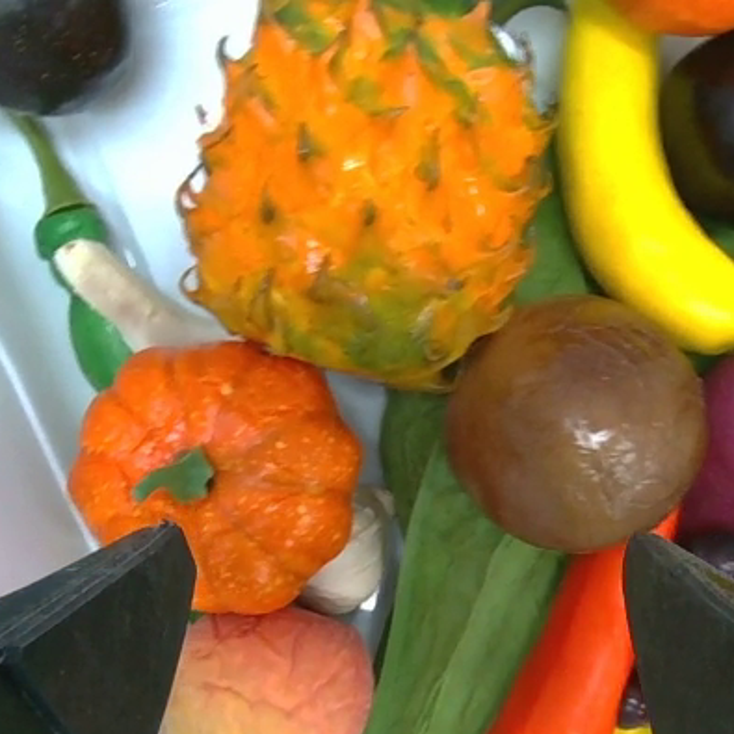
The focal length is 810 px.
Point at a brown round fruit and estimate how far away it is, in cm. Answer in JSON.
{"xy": [575, 419], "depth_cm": 21.7}
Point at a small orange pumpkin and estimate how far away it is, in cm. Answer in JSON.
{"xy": [216, 465], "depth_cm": 21.1}
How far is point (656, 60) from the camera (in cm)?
24.6
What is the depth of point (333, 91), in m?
0.185
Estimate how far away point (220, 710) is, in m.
0.228
